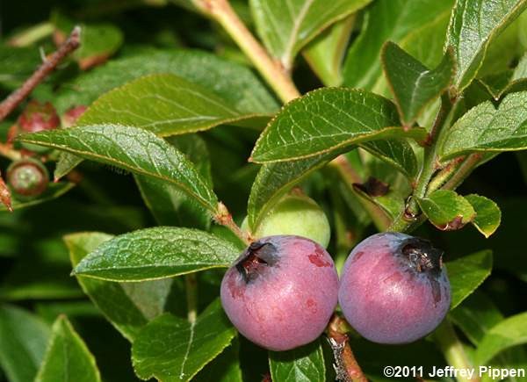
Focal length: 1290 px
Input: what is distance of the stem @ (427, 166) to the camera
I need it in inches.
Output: 4.9 in
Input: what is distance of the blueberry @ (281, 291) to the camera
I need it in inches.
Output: 4.6 in
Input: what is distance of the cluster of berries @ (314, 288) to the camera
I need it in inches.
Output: 4.7 in
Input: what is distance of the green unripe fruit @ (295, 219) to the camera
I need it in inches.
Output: 5.1 in
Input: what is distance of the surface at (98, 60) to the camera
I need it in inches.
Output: 7.2 in
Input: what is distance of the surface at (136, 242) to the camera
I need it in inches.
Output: 5.0 in
